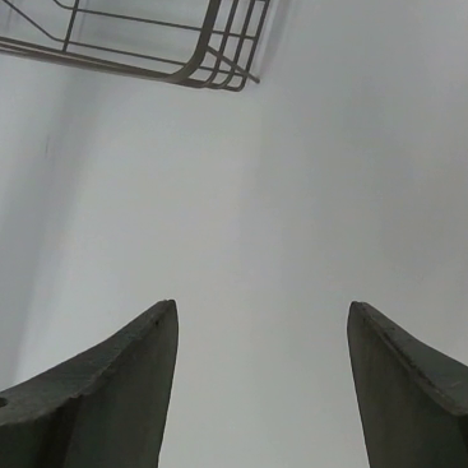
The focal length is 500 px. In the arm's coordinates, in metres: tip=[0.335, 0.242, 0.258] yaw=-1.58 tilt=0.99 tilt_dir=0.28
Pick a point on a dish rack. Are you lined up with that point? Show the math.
Dish rack: pixel (167, 13)
Going straight down, the gripper lands at: (396, 288)
Offset right in the image ≈ -0.190 m
Offset up in the image ≈ 0.241 m
Image right, in the arm's axes = (cos(yaw), sin(yaw)) = (cos(-1.58), sin(-1.58)) = (-0.009, -1.000)
Image up, in the arm's axes = (-sin(yaw), cos(yaw)) = (1.000, -0.009)
Move = offset right × image right + offset up × image up = -0.190 × (-0.009, -1.000) + 0.241 × (1.000, -0.009) = (0.243, 0.188) m
Goal = tip + move = (0.335, 0.242) + (0.243, 0.188) = (0.578, 0.430) m
Length of the move = √(0.243² + 0.188²) = 0.307 m
Lined up (within 0.02 m)? 0.307 ≥ 0.02, so no
